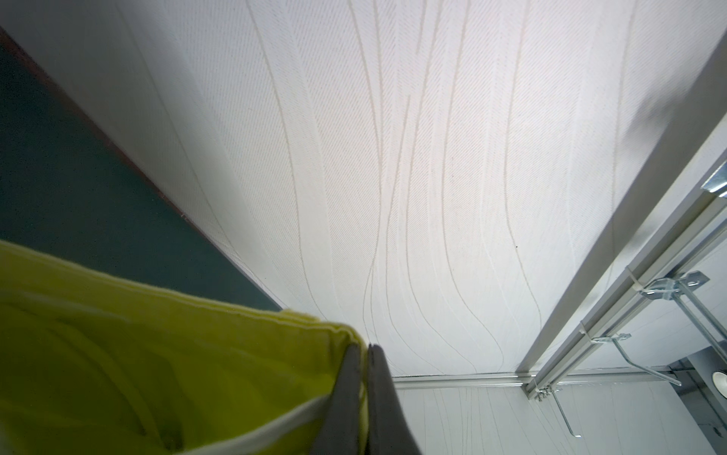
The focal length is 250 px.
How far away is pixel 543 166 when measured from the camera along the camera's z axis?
10.40 inches

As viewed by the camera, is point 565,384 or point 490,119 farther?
point 565,384

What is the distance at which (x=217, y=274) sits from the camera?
36.3 centimetres

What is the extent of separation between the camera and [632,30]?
182 millimetres

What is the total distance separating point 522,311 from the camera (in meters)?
0.488

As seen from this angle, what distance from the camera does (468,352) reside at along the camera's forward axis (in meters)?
0.661

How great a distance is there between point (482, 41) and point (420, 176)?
0.121 metres

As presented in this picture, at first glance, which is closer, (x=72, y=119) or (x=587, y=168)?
(x=72, y=119)

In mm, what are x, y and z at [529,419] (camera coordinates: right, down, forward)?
(499, 543, 746)

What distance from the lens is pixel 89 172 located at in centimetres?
23.5

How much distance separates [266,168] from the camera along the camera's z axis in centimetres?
28.1

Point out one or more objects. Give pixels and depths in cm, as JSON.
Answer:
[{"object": "white wall", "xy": [432, 158], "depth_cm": 26.2}]

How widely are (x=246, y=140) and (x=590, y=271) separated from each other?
512mm

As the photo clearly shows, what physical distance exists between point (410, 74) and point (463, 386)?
92.6 centimetres

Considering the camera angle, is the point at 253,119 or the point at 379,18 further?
the point at 253,119

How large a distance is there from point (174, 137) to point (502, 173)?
344mm

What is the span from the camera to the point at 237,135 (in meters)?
0.254

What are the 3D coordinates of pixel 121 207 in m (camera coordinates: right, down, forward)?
(-0.241, -0.013, 0.256)
